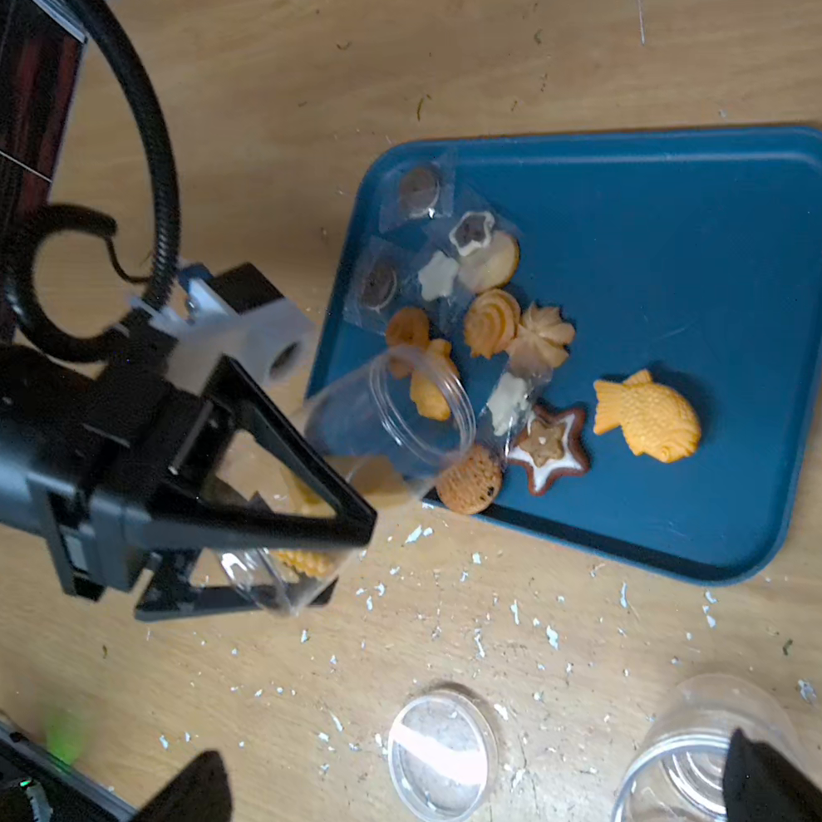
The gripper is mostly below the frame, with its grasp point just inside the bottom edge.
Input: how much do i slide the jaws over and up or down so they're lined up on the dark blue rectangular plastic tray seen at <742, 269>
I need it in millimeters.
Output: Along its own axes, the gripper should go toward the dark blue rectangular plastic tray seen at <742, 269> by 138 millimeters right and 41 millimeters up.
Input: how far is the dark blue rectangular plastic tray seen at <742, 269> in front of gripper along the direction its pointing
I need it in millimeters.
Output: The fingertips would draw level with the dark blue rectangular plastic tray seen at <742, 269> after a forward move of 241 millimeters.
